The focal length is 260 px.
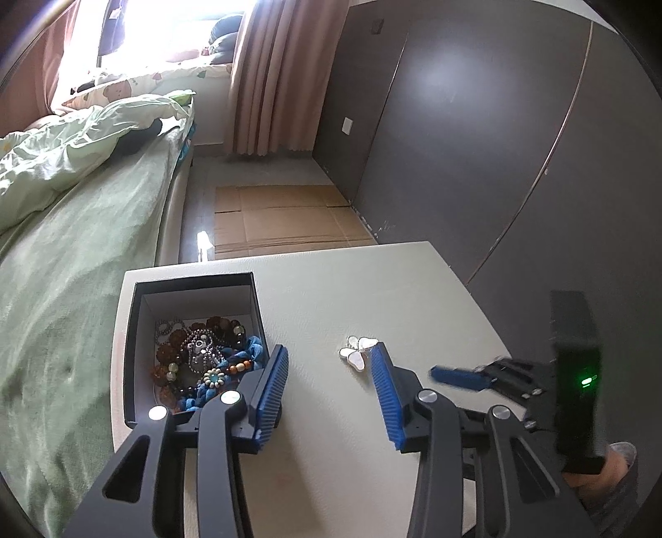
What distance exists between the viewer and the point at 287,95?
1188 millimetres

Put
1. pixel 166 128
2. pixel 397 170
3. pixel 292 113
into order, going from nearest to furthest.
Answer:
pixel 166 128 → pixel 397 170 → pixel 292 113

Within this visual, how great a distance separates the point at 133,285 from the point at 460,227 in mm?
802

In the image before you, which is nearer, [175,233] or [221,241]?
[175,233]

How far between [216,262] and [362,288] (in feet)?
0.568

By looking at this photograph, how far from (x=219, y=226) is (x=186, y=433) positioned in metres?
1.050

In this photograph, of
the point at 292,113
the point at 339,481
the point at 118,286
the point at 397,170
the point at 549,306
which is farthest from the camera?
the point at 292,113

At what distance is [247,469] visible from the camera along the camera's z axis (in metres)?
0.144

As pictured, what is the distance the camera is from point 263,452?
0.518 ft

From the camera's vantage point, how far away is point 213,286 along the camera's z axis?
19.4 cm

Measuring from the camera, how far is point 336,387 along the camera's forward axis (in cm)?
21.0

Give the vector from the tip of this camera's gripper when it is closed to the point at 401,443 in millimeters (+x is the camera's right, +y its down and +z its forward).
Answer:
(21, 12, -69)

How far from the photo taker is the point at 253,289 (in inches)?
7.45

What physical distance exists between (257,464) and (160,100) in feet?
2.773

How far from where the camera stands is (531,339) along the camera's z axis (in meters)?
0.507

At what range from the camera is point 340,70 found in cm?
110.4

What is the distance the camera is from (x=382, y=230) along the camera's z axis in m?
1.070

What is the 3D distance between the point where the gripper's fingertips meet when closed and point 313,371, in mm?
97

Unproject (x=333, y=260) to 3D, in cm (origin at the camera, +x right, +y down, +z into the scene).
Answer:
(0.3, -2.8, 31.8)

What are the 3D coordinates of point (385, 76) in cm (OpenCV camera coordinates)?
(23.8, -90.2, 81.7)

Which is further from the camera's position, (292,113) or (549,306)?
(292,113)

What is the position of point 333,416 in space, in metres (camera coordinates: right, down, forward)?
(0.002, 0.110, 0.192)

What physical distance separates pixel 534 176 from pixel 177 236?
1027 mm

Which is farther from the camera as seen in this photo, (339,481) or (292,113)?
(292,113)

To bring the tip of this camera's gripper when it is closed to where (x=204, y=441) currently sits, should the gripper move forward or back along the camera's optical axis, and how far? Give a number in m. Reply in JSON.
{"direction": "back", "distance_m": 0.080}

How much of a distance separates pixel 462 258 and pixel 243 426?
0.787 m

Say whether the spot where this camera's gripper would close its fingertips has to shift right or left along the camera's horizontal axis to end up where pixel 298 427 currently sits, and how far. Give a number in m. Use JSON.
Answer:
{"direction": "left", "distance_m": 0.025}
